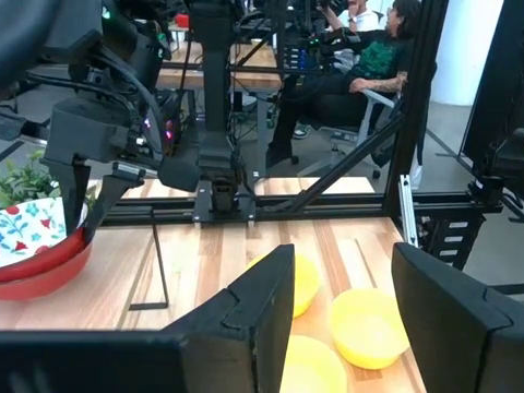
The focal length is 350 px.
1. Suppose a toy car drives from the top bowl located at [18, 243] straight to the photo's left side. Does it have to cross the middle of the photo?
no
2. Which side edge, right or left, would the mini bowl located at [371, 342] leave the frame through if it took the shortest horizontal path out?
right
